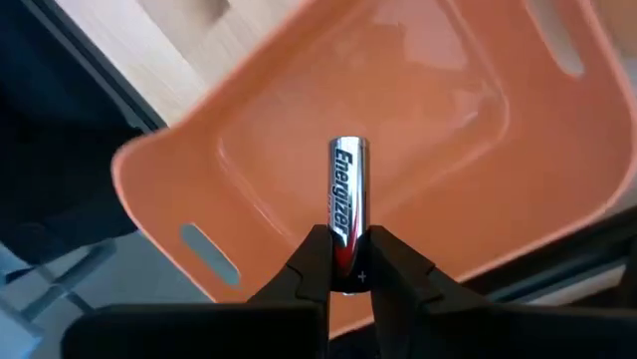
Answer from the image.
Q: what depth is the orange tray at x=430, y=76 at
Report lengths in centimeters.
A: 18.5 cm.
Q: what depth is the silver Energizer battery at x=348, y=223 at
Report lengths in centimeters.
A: 9.7 cm.
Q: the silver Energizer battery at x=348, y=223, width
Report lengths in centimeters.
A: 1.2 cm.
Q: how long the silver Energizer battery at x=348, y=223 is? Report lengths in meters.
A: 0.047 m.
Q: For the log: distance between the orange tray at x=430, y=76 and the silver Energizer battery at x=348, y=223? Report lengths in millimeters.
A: 127 mm.
